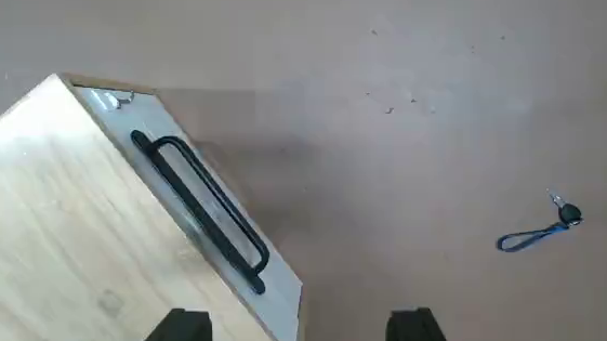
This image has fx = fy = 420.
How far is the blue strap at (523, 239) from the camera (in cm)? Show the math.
Physical span ≈ 10.1 cm
Opposite edges: (497, 246), (566, 230)
Span in the image = √((566 − 497)² + (246 − 230)²) = 71 px
Depth = focal length × physical span ÷ span in the image = 420 × 10.1 ÷ 71 = 59.7 cm
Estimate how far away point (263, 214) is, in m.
0.586
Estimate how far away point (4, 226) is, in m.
0.370
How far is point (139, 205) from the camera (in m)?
0.369
